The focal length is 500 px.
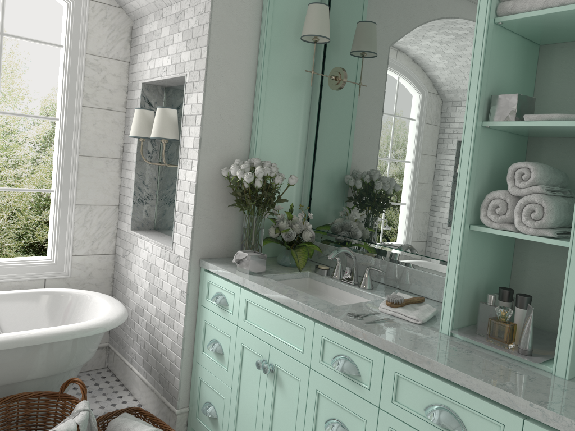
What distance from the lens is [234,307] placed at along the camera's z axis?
272 cm

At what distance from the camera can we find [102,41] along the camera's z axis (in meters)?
3.69

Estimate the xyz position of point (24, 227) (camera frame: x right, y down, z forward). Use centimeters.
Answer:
(-431, 53, 815)

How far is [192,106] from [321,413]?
1.86 metres

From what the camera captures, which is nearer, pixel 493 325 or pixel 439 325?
pixel 439 325

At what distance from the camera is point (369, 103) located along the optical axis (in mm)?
2967

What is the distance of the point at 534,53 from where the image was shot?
7.15ft

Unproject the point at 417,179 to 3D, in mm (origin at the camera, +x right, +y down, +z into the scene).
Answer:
(699, -82, 2677)

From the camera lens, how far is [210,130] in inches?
117

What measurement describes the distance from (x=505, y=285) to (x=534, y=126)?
0.79 m

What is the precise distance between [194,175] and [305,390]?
54.6 inches

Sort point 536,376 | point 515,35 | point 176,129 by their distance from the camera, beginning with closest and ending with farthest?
point 536,376, point 515,35, point 176,129

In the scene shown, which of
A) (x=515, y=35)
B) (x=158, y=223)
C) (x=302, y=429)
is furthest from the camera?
(x=158, y=223)

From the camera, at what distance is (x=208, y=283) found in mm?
2944

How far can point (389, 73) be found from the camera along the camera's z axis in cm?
285

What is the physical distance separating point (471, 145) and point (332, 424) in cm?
128

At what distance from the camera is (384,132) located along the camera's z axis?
2.87 m

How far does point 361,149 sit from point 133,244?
5.96 feet

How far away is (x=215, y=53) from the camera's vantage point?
294 cm

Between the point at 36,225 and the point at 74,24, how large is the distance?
5664 millimetres

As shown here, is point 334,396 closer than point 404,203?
Yes

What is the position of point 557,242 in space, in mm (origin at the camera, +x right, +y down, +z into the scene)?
(942, 166, 1736)

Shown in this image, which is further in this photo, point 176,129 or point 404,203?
point 176,129
